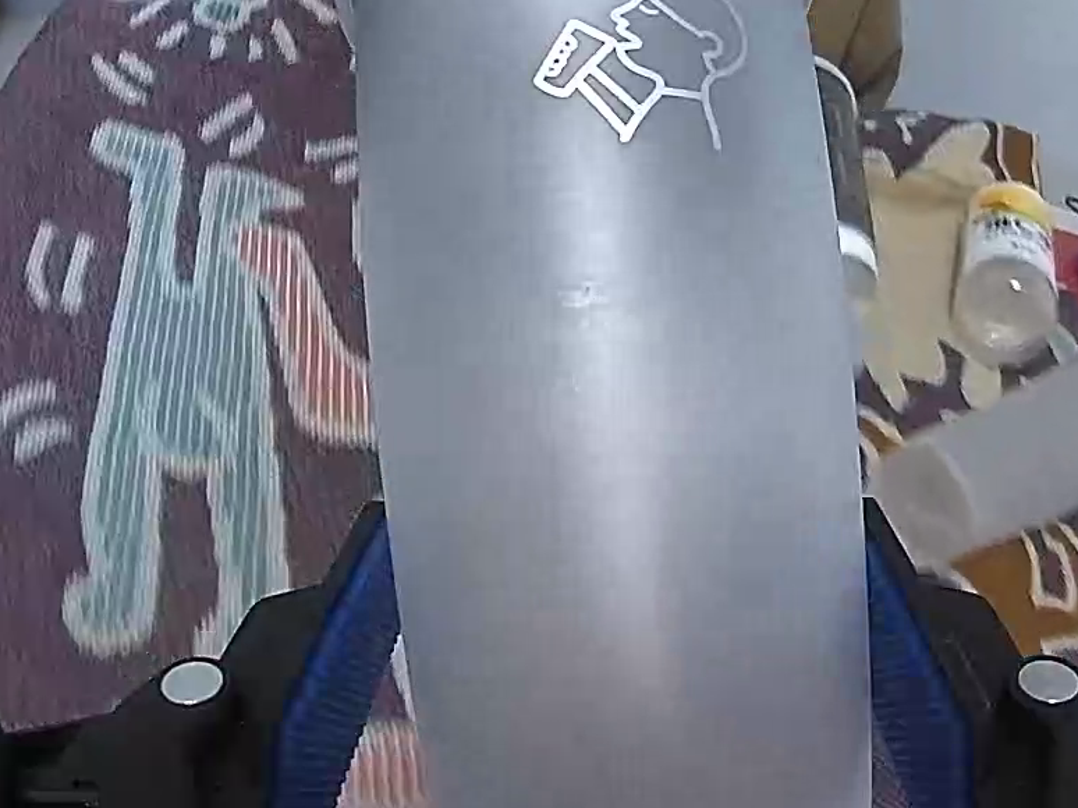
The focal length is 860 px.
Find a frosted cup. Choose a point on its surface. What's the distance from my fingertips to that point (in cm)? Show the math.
Where the fingertips would meet: at (616, 523), depth ~ 13.1 cm
Frosted cup: at (612, 383), depth ~ 9.4 cm
Ahead = object depth - fingertip depth = 9.4 - 13.1 = -3.7 cm
Right of the fingertips ~ 0.0 cm
Down from the fingertips ~ -2.6 cm
Total distance = sqrt(ahead**2 + right**2 + down**2) = sqrt((-3.7)**2 + 0.0**2 + (-2.6)**2) = 4.5 cm
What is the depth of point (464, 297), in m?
0.099
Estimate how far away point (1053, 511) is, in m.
0.368
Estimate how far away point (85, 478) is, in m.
0.233
